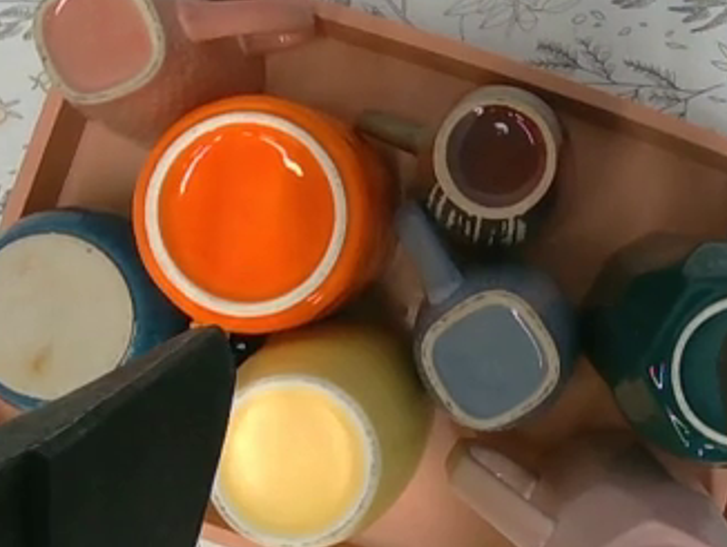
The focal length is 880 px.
For a grab at the centre of this view, which way should the robot correct to get the tray located at (x=645, y=173), right or left? Right
Splitting the photo down the middle, which half would be safe to throw away if the dark green mug located at (x=672, y=295) is needed, left or right? Left
